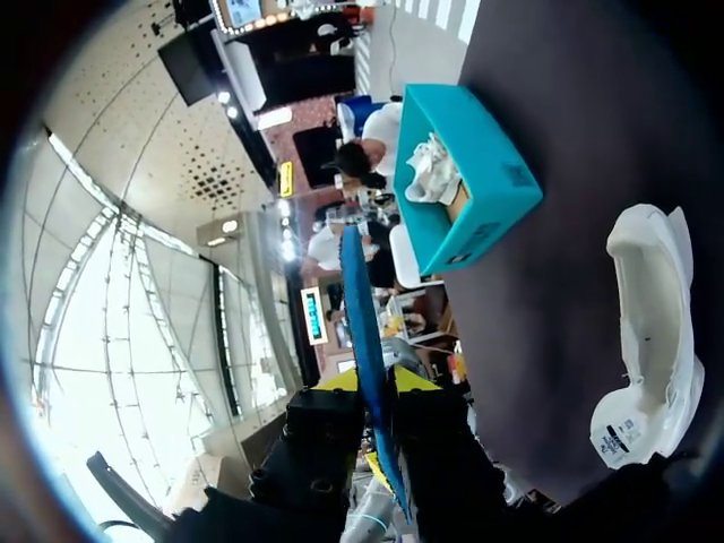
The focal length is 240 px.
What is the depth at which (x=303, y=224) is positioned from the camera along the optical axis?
6.35m

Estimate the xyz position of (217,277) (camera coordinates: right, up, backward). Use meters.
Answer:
(-4.248, 0.018, -5.296)

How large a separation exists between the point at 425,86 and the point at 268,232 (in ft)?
22.02

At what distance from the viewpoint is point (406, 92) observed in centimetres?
36.7

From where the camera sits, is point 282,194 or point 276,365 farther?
point 276,365

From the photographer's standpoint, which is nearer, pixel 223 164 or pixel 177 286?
pixel 177 286

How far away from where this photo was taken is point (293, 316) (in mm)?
6859

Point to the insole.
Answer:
(360, 307)

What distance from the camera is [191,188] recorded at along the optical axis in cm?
463.3

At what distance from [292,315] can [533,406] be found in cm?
713.8

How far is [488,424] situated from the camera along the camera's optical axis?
0.63 m

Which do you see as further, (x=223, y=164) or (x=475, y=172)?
(x=223, y=164)

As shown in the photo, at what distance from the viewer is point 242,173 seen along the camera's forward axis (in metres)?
5.22

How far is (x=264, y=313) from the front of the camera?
19.951ft

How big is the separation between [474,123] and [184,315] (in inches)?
231.51

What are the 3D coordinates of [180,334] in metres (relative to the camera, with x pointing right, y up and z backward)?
(-4.202, -1.189, -3.672)

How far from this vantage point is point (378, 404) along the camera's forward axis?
8.7cm

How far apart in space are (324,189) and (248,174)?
2.19 metres
